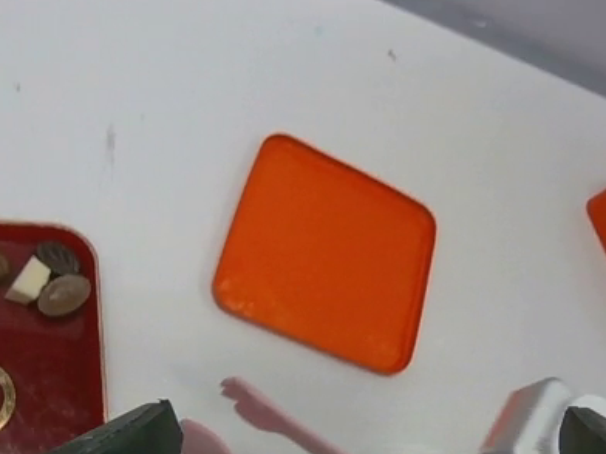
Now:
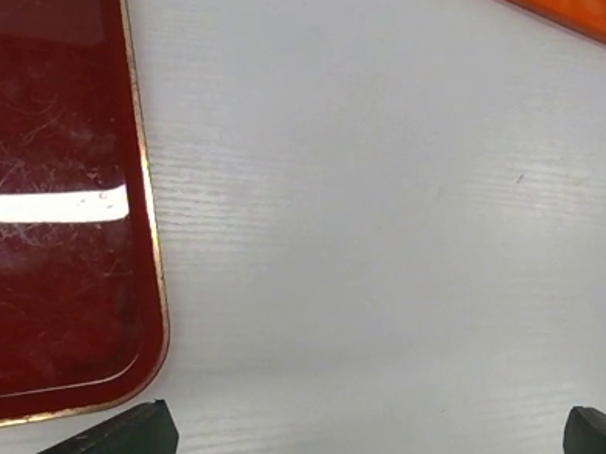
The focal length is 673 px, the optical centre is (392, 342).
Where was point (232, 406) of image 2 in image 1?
out of view
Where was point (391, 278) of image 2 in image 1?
out of view
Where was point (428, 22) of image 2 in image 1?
[272, 360]
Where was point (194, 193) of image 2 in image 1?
hidden
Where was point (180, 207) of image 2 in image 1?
out of view
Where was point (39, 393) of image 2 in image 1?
out of view
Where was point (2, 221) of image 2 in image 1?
out of view
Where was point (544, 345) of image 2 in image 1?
out of view
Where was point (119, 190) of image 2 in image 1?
hidden
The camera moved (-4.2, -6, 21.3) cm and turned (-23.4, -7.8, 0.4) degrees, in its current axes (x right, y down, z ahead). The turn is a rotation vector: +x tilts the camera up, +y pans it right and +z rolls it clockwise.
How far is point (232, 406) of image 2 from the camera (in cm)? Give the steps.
In image 1: out of view, so can't triangulate
Depth by eye ≈ 29.0 cm
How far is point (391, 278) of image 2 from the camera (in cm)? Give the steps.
In image 1: out of view, so can't triangulate
Depth by eye ≈ 31.2 cm
